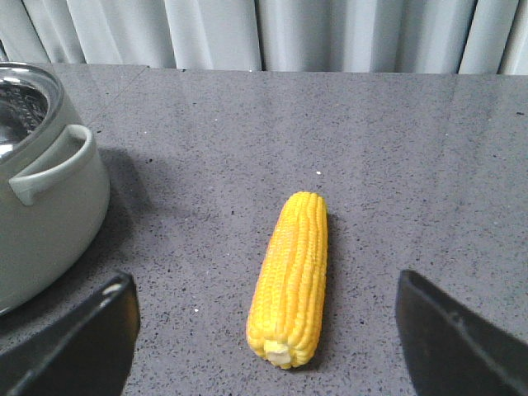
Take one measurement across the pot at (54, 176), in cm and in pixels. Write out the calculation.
Actual size ~ 18.2 cm
Edge pixels: (54, 76), (54, 280)
Apparent size = 280 - 76 = 204 px
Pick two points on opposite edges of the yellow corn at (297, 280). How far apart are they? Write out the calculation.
Actual size ~ 4.8 cm
Edge pixels: (261, 271), (324, 287)
Apparent size = sqrt((324 - 261)**2 + (287 - 271)**2) = 65 px
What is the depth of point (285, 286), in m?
0.283
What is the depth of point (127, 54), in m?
0.707
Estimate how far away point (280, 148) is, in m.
0.492
